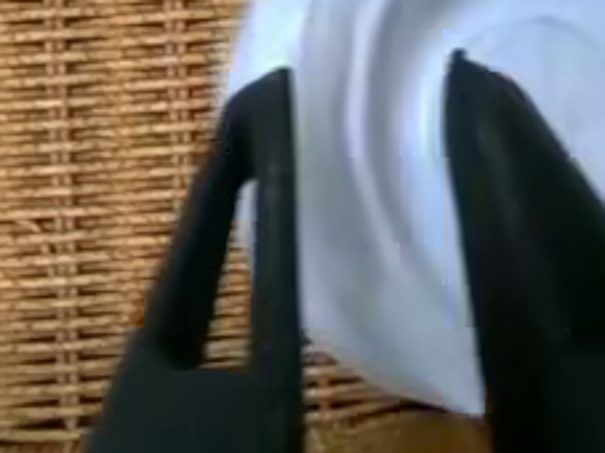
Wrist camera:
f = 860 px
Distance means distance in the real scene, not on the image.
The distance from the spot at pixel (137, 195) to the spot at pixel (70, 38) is 4.1 cm.
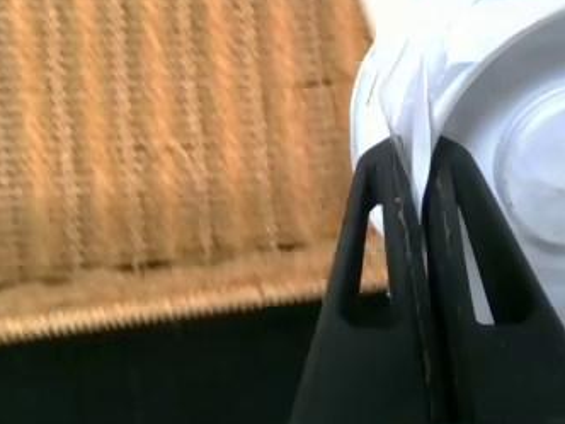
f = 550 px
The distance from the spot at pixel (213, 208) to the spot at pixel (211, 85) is 5.6 cm.
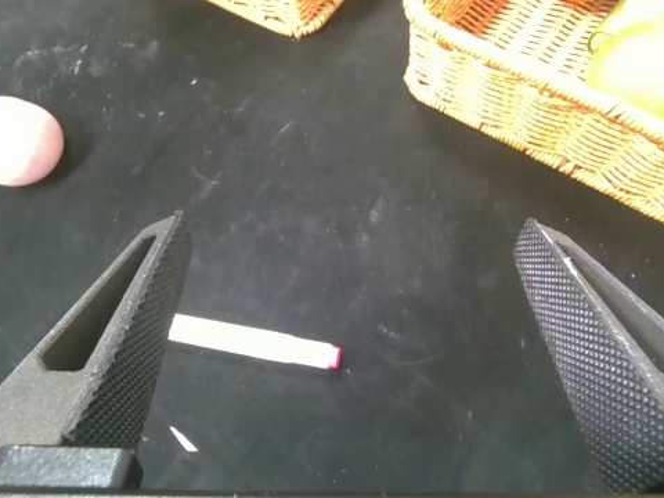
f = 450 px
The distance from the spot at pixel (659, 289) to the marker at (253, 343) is 22.9 cm.
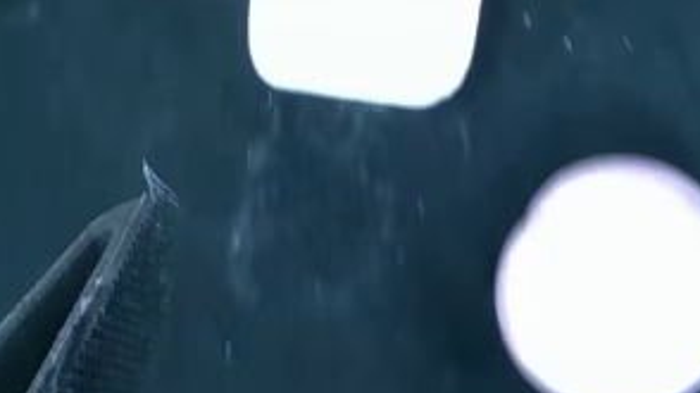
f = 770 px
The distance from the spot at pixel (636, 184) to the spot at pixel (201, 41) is 12.8 cm.
